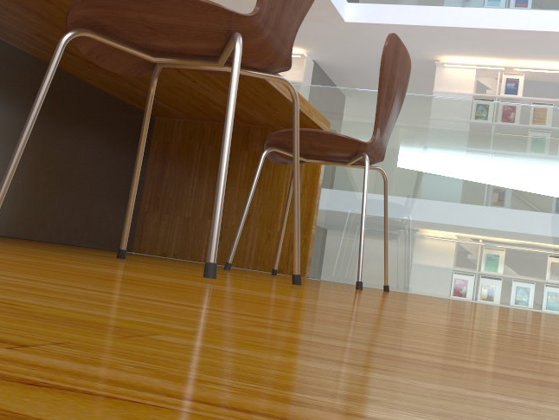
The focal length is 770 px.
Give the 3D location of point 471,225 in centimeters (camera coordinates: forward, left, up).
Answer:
(287, -72, -6)

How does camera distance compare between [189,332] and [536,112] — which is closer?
[189,332]

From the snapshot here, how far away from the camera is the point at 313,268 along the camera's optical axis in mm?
2993

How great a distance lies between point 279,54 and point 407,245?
174 cm

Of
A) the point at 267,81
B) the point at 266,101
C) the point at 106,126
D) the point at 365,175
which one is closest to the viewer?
the point at 365,175

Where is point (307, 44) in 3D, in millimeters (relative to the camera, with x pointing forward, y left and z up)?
(9299, -344, 2023)

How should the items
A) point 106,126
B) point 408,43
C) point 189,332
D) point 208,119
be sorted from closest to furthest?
point 189,332, point 106,126, point 208,119, point 408,43

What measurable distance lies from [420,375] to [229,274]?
129 cm

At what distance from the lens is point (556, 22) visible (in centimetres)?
757

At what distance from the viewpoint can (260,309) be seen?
47 cm

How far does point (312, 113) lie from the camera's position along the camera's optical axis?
272cm

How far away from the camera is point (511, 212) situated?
9.33 feet

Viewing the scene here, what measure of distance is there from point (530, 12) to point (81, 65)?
6335 mm

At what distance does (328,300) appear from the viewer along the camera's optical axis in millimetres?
821

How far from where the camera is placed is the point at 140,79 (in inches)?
97.4

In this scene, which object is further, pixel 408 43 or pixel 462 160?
pixel 408 43

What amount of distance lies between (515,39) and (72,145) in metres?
6.44

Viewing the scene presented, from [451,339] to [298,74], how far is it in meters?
9.69

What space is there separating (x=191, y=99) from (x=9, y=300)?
7.92ft

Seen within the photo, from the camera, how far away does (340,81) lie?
35.7 ft

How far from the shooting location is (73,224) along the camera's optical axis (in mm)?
2687

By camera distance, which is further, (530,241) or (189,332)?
(530,241)

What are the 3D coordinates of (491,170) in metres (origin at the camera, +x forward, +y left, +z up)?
(2.88, -0.80, 0.15)
